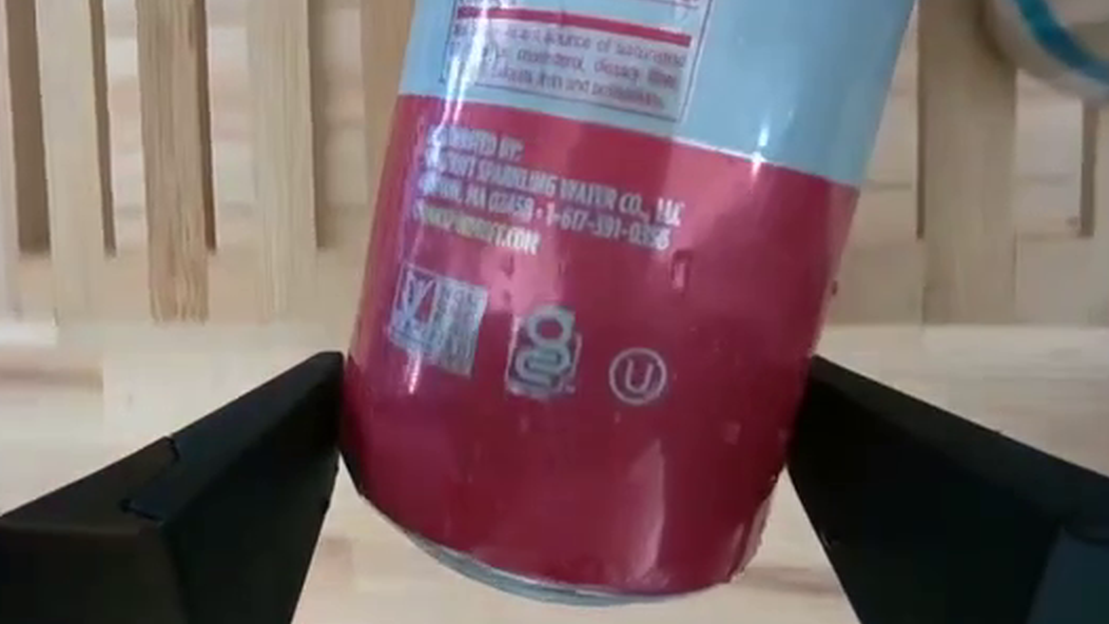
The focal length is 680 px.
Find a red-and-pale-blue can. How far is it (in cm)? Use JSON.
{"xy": [625, 237], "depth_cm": 7.5}
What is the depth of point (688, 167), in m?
0.074
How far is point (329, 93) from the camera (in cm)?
14.1
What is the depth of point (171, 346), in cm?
34.3
